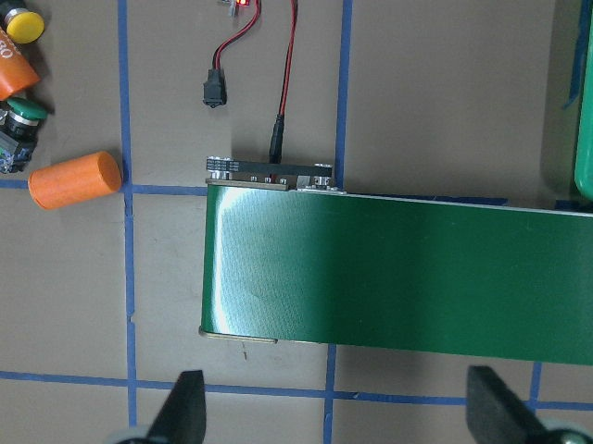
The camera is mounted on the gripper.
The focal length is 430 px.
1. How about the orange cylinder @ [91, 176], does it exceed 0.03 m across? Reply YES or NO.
YES
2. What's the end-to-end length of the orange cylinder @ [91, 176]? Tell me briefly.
close to 0.092 m
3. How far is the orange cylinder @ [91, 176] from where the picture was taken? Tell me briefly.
About 0.446 m from the camera.
